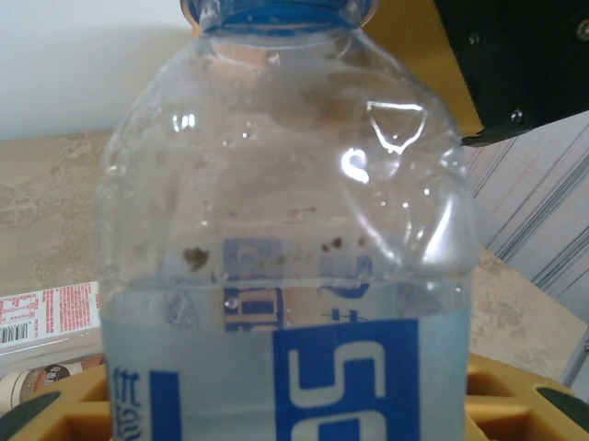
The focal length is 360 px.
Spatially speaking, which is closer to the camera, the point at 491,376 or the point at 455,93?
the point at 491,376

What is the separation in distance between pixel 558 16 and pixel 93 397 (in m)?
0.140

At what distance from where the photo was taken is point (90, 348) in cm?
30.4

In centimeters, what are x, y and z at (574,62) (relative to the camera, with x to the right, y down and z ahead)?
(7.6, -4.2, 9.5)

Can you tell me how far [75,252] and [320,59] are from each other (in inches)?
16.92

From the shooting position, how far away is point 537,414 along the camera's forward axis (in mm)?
54

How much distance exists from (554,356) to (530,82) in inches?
20.30

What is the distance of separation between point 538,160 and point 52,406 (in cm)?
71.5

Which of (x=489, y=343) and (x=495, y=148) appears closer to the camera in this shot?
(x=489, y=343)

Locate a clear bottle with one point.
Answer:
(285, 230)

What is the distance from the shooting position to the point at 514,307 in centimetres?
53.1

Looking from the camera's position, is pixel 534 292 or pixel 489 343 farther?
pixel 534 292

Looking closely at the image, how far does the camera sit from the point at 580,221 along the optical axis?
57.1 cm

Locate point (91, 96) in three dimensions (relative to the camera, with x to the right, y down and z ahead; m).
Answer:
(-0.328, -0.200, 0.586)

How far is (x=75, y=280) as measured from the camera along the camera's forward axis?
383 mm

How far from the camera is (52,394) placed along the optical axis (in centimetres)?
6.4

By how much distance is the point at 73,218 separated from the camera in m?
0.447

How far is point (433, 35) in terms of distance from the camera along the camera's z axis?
0.104m
